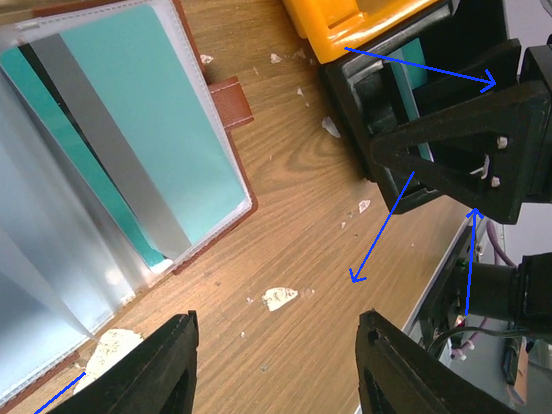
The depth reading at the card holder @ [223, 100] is 15 centimeters.
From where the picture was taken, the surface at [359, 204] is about 27 centimeters away.
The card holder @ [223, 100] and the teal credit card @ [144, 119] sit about 4 centimeters from each other.
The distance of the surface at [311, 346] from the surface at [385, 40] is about 19 centimeters.
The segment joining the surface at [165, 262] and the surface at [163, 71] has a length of 7 centimeters.
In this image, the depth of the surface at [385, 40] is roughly 19 centimeters.
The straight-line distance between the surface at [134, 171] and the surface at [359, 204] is 18 centimeters.
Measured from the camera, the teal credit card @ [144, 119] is 12 centimeters away.
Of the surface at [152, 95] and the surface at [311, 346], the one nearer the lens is the surface at [152, 95].
